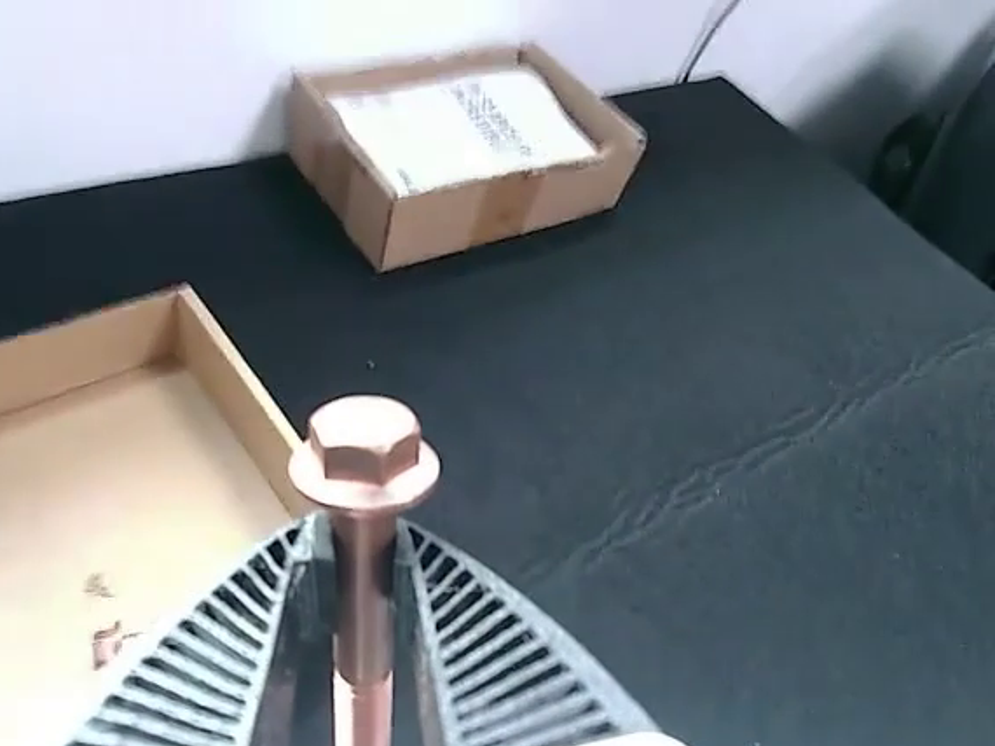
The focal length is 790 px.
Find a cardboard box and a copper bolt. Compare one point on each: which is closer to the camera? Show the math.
Cardboard box: at (414, 227), depth ≈ 44.5 cm
Copper bolt: at (363, 463), depth ≈ 10.9 cm
Comparison: 10.9 < 44.5
Closer to the camera: copper bolt
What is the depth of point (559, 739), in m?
0.083
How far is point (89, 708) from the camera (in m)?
0.084
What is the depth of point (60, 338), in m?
0.312
